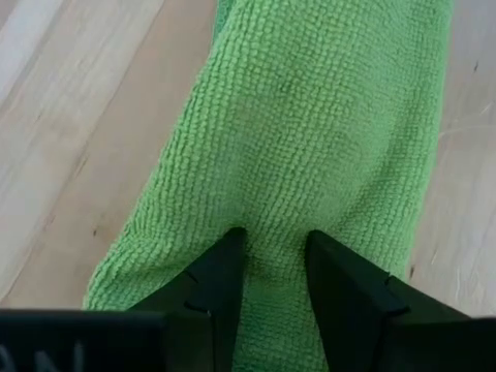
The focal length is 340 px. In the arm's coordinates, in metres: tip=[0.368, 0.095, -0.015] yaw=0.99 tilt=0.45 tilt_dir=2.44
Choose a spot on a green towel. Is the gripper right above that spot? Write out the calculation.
Green towel: pixel (298, 155)
Going straight down, the gripper lands at: (273, 247)
Offset right in the image ≈ 0.006 m
Offset up in the image ≈ 0.028 m
Image right, in the arm's axes = (cos(yaw), sin(yaw)) = (cos(0.99), sin(0.99)) = (0.549, 0.836)
Image up, in the arm's axes = (-sin(yaw), cos(yaw)) = (-0.836, 0.549)
Move = offset right × image right + offset up × image up = 0.006 × (0.549, 0.836) + 0.028 × (-0.836, 0.549) = (-0.020, 0.020) m
Target = tip + move = (0.368, 0.095) + (-0.020, 0.020) = (0.348, 0.115) m
Distance to move = √((-0.020)² + 0.020²) = 0.028 m
Lined up (within 0.02 m)? 0.028 ≥ 0.02, so no
